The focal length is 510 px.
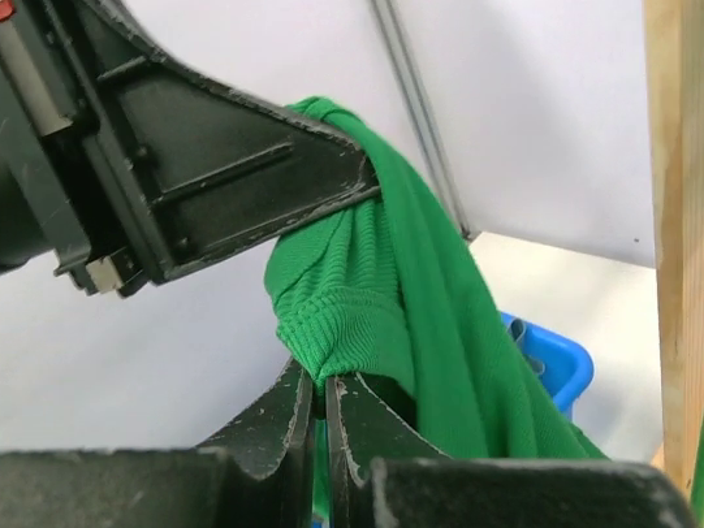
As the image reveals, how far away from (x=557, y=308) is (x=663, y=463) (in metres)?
0.306

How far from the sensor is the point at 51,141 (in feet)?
0.451

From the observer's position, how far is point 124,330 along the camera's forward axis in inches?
26.47

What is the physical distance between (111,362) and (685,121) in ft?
2.202

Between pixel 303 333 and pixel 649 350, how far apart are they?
67.6cm

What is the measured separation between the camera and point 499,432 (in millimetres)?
164

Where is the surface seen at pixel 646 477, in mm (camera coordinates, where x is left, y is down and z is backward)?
(-20, 14, -34)

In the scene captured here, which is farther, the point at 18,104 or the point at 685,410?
the point at 685,410

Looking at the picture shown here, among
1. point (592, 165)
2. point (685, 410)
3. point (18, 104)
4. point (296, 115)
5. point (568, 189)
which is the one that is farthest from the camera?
point (568, 189)

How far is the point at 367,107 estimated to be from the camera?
83.5cm

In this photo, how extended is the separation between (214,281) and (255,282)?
0.069 metres

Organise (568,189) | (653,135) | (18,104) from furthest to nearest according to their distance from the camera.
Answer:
(568,189), (653,135), (18,104)

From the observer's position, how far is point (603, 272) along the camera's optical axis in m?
0.800

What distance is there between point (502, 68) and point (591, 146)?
16.7 centimetres

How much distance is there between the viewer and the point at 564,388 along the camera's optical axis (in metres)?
0.531

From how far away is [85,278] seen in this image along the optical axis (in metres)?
0.141

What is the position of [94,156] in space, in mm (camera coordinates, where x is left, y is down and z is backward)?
(74, -31, -144)

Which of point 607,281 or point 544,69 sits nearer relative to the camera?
point 544,69

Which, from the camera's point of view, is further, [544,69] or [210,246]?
[544,69]

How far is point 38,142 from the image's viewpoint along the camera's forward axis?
13.1 cm

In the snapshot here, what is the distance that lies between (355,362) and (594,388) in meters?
0.630

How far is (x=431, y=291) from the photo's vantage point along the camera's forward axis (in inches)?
6.19

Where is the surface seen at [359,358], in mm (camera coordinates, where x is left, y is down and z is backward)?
(-2, 24, -127)
